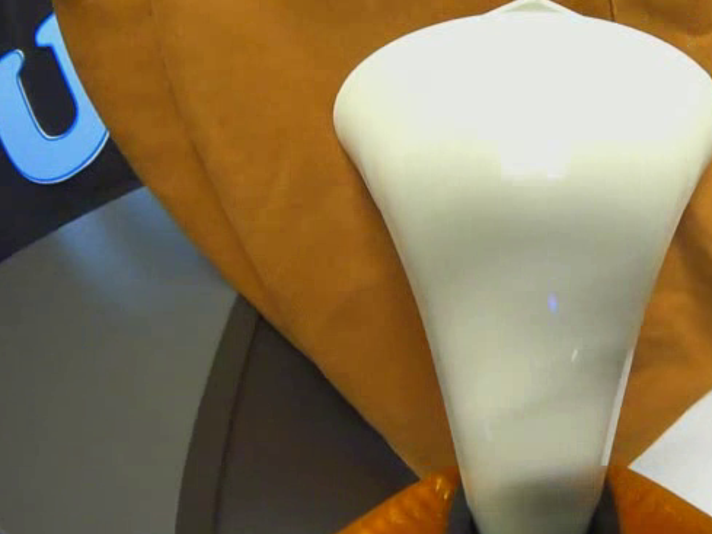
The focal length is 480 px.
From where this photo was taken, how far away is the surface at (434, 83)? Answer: 10.8 centimetres
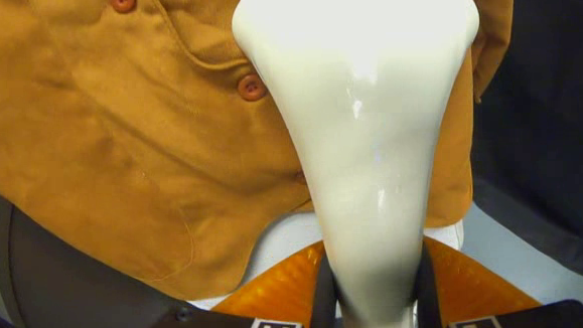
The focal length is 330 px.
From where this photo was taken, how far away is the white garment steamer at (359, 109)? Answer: 10.2 centimetres
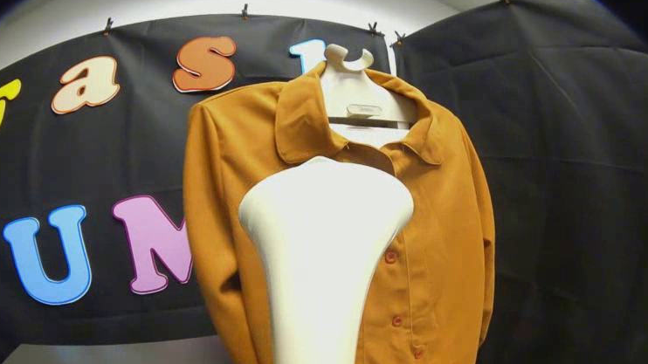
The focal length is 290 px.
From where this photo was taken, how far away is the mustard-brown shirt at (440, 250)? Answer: 35.8 centimetres
